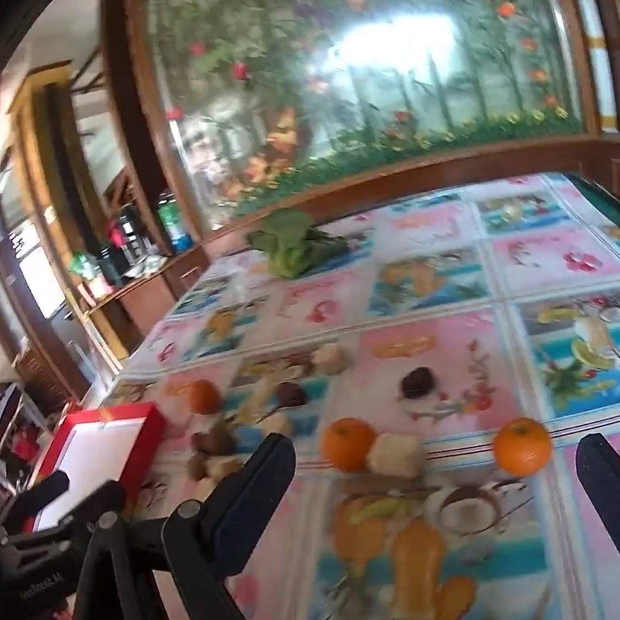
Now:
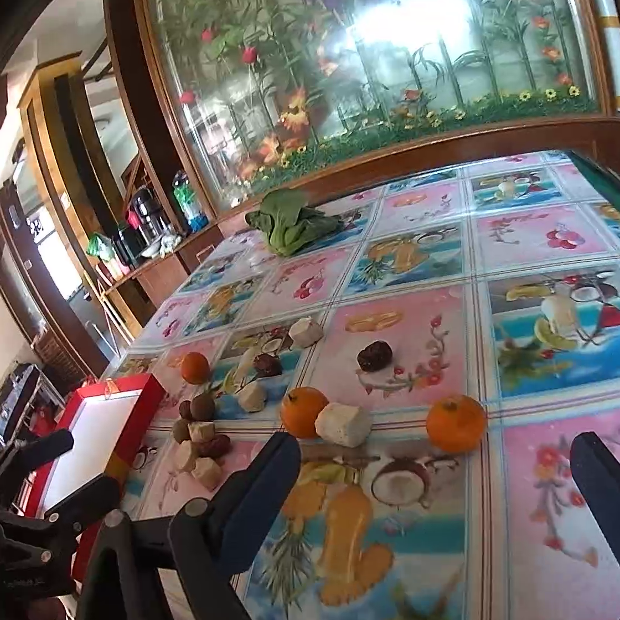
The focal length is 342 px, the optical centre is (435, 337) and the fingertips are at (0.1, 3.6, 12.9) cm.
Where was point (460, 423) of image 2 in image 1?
[530, 445]
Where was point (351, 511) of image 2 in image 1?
[419, 545]
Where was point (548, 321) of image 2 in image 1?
[585, 342]
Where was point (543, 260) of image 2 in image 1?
[566, 282]
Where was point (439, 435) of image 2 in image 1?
[509, 459]
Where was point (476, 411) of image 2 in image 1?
[541, 433]
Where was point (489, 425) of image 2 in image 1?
[551, 446]
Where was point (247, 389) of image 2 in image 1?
[273, 420]
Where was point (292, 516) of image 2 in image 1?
[350, 557]
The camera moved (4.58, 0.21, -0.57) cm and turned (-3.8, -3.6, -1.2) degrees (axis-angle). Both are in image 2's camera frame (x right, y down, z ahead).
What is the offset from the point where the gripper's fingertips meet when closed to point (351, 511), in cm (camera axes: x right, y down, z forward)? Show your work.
In image 1: (419, 545)
Lens distortion: too large to triangulate
Depth by eye: about 16.5 cm
Right of the camera: about -4.6 cm
Down from the camera: about 9.5 cm
From the fingertips = (right, down, depth) - fingertips = (-4.6, 9.5, 16.5) - (0.1, 3.6, 12.9) = (-4.7, 5.9, 3.6) cm
If I closed now, would that point be between the fingertips? no
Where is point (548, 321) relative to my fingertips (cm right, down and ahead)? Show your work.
In image 1: (585, 342)
Lens distortion: too large to triangulate
Depth by eye: about 23.8 cm
Right of the camera: about 8.2 cm
Down from the camera: about -1.1 cm
From the fingertips = (right, down, depth) - fingertips = (8.2, -1.1, 23.8) - (0.1, 3.6, 12.9) = (8.1, -4.7, 10.9) cm
If I closed now, would that point be between the fingertips? no
